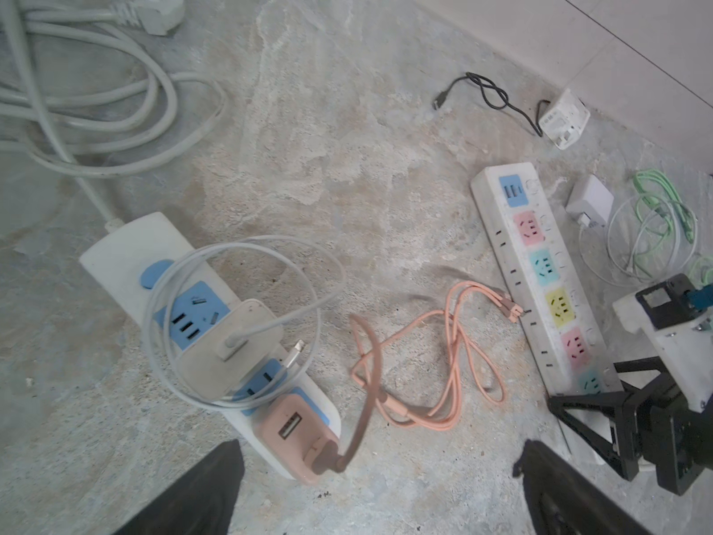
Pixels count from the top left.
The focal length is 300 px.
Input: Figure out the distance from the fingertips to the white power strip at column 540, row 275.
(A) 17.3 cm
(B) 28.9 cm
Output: B
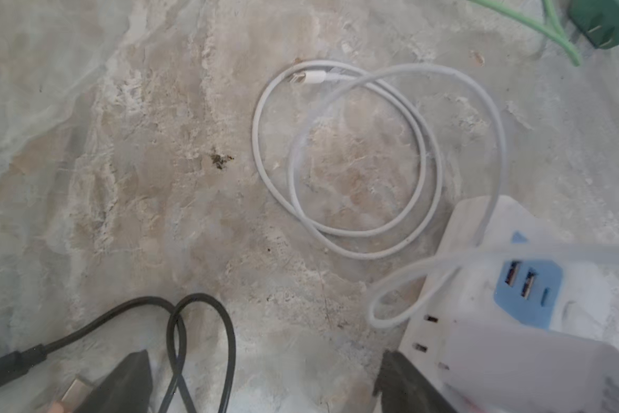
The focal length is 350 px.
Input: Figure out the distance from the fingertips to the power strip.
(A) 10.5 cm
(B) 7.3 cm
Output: A
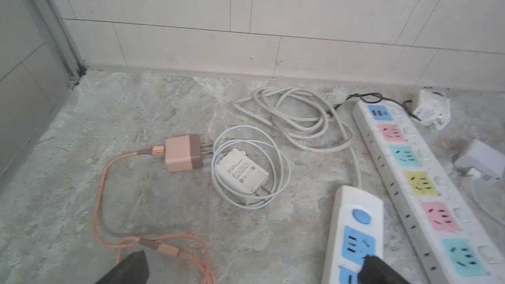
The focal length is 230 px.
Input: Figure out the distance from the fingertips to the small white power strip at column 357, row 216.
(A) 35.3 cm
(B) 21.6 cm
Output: B
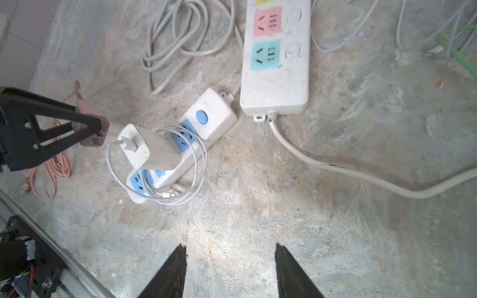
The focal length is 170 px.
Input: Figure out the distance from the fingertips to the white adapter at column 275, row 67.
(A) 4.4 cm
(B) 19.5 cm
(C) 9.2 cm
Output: B
